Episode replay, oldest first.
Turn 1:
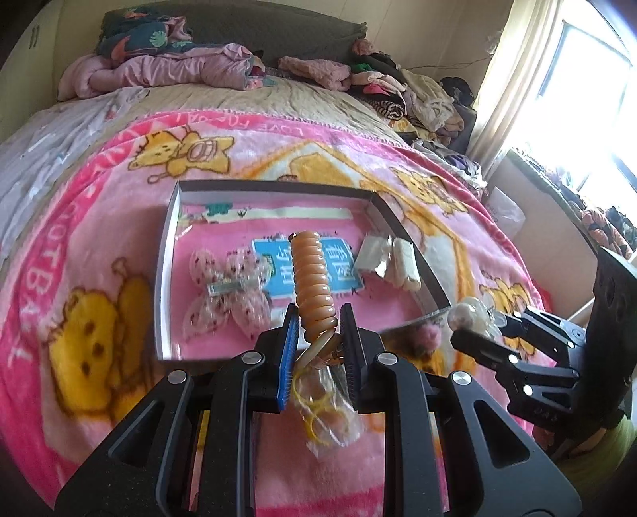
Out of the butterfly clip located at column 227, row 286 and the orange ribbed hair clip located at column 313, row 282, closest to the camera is the orange ribbed hair clip.
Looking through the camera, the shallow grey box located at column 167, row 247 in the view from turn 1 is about two hundred nineteen millimetres away.
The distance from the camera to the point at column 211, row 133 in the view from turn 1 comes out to four hundred fifty-three millimetres.
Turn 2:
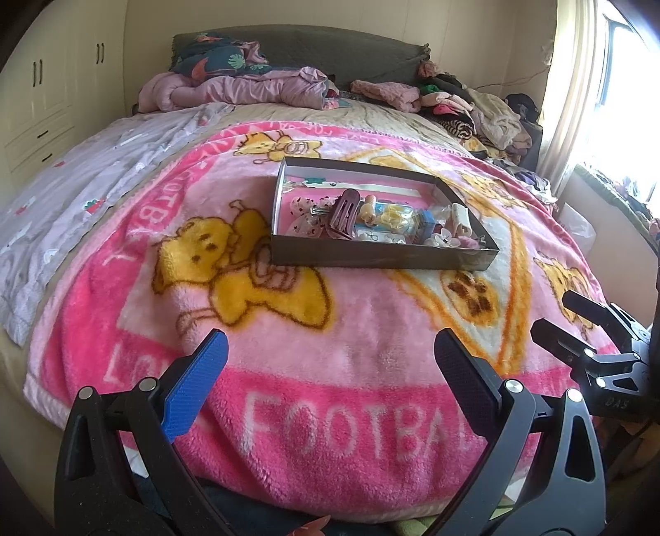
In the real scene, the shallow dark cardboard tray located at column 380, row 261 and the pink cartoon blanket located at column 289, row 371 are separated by one hundred fifty-four millimetres, point to point.
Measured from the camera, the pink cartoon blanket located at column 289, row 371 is one hundred ninety-two millimetres away.
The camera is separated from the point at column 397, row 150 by six hundred sixty-eight millimetres.
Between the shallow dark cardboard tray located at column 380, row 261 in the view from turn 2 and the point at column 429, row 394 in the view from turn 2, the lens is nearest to the point at column 429, row 394 in the view from turn 2.
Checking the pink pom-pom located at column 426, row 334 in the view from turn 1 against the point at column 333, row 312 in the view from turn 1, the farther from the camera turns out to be the pink pom-pom located at column 426, row 334 in the view from turn 1.
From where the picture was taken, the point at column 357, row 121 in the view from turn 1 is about nine hundred seven millimetres away.
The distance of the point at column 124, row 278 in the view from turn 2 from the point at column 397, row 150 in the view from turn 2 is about seven hundred eleven millimetres.
